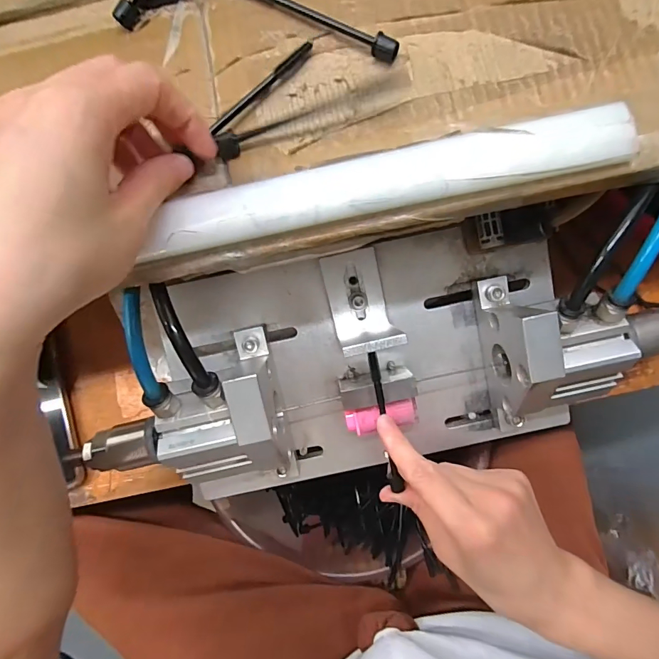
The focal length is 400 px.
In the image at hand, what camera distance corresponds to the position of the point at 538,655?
33.7 centimetres

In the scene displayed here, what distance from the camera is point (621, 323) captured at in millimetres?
227

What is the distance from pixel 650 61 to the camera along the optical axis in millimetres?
194

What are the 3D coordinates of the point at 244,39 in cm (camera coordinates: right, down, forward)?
(-4.6, -15.7, 21.7)

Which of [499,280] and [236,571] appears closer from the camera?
[499,280]

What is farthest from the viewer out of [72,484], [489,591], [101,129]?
[72,484]

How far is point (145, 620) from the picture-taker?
375mm

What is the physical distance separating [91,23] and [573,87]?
0.862 feet

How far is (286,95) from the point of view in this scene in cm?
21.1

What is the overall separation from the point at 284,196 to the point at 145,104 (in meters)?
0.064

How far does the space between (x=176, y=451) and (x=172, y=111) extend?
0.171 m

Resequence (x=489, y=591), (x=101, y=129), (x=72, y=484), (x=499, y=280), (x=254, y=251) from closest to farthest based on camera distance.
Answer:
(x=101, y=129) → (x=254, y=251) → (x=489, y=591) → (x=499, y=280) → (x=72, y=484)

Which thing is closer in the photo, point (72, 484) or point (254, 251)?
point (254, 251)

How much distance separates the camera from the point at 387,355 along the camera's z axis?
28.9cm

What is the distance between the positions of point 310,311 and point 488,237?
12.6cm

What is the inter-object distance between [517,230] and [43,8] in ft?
1.012

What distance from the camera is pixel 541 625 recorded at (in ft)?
0.726

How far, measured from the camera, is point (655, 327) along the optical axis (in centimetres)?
24.5

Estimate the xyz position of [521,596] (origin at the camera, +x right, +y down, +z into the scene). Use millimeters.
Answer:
(104, 144, 216)

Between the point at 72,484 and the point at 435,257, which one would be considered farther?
the point at 72,484

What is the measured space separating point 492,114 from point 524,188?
40 millimetres

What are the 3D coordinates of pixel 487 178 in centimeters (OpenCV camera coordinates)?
(7.3, -7.0, 18.3)

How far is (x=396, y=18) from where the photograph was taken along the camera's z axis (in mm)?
211
